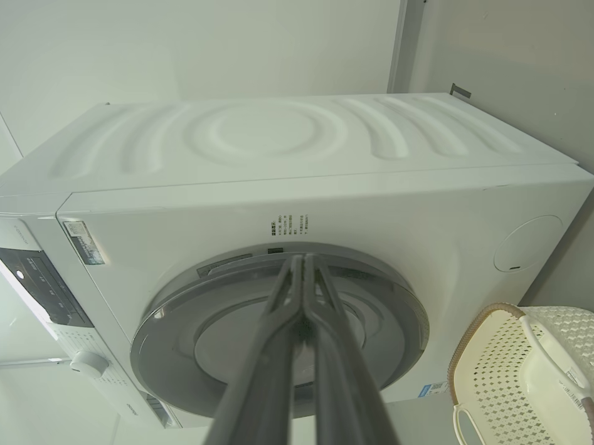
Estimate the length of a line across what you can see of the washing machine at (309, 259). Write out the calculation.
Physical size ≈ 76.2 cm
Edge pixels: (1, 270), (551, 251)
Size in pixels = sqrt((551 - 1)^2 + (270 - 251)^2) = 550 px
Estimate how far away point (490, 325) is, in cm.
51.1
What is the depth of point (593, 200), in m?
0.445
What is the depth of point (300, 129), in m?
0.516
